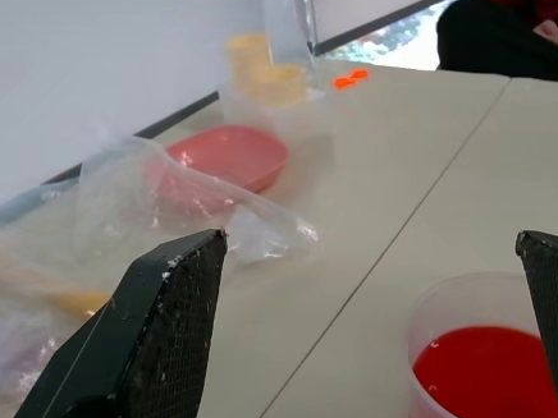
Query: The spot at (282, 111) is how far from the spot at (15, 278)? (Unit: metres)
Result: 0.301 m.
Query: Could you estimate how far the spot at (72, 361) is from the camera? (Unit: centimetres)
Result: 6.3 cm.
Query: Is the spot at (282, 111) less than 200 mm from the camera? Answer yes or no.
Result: No.
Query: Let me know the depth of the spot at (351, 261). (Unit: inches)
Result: 16.6 in.
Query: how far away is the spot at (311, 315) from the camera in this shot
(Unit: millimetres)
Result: 380 mm.
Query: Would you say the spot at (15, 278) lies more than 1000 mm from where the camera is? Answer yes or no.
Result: No.
